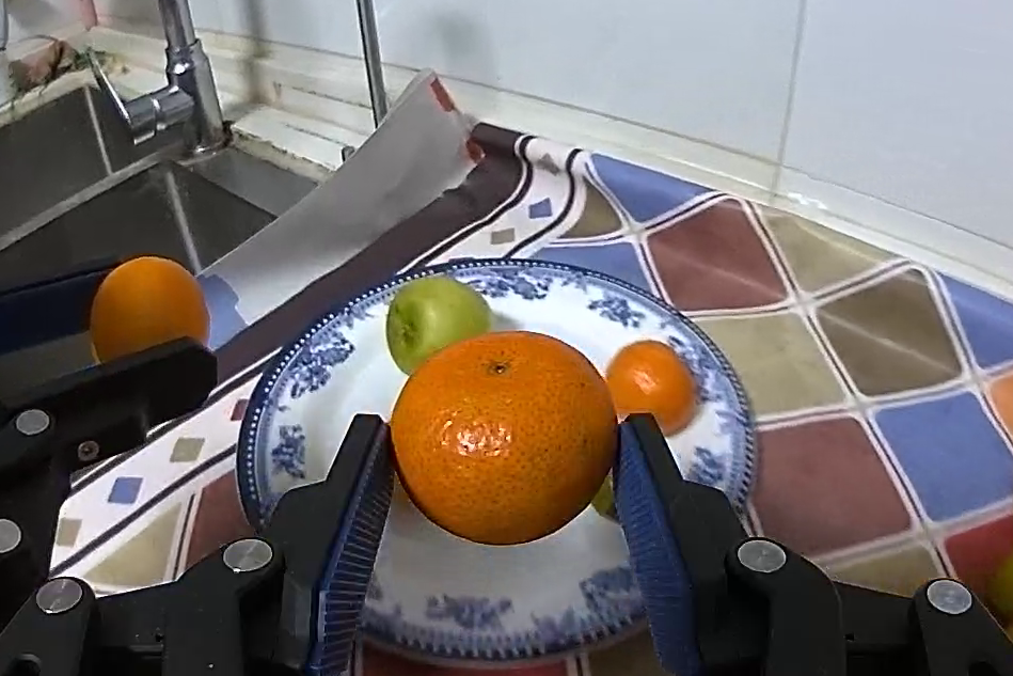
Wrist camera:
**Question:** If the larger orange at (x=507, y=422) stays put, which way does the wavy checked cloth at (x=905, y=393) go to reach it, right or left?
**Answer:** left

**Question:** relative to the camera, is the larger orange at (x=507, y=422) farther or closer than the blue-patterned white plate at (x=442, y=595)?
**Answer:** closer

**Question:** The blue-patterned white plate at (x=442, y=595) doesn't move. Which direction in the frame, up or down, does the larger orange at (x=507, y=422) have to travel to reach it?
**Answer:** down

**Question:** depth check: moving the larger orange at (x=507, y=422) to the green apple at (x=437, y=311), does it go closer to the camera or farther from it?
**Answer:** farther

**Question:** Horizontally in the photo, is the path from the wavy checked cloth at (x=905, y=393) to the blue-patterned white plate at (x=442, y=595) to the right or to the left?
**Answer:** left

**Question:** Toward the wavy checked cloth at (x=905, y=393), does the blue-patterned white plate at (x=442, y=595) need to move up or down in the image?
**Answer:** up

**Question:** For moving the green apple to the blue-patterned white plate at (x=442, y=595), state the direction in the image: up or down.
**Answer:** down

